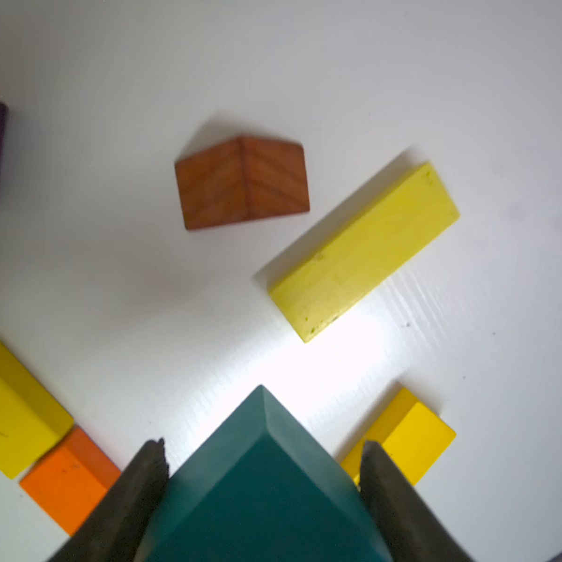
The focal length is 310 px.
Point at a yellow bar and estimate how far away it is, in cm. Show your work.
Location: (411, 213)
Endpoints: (285, 317), (443, 187)
Span in pixels = sqrt((443 - 285)^2 + (317 - 187)^2) = 205 px
Actual span: about 8.7 cm
Depth = focal length * actual span / span in pixels = 310 * 8.7 / 205 = 13.2 cm
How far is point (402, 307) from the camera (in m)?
0.158
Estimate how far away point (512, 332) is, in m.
0.166
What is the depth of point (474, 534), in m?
0.185
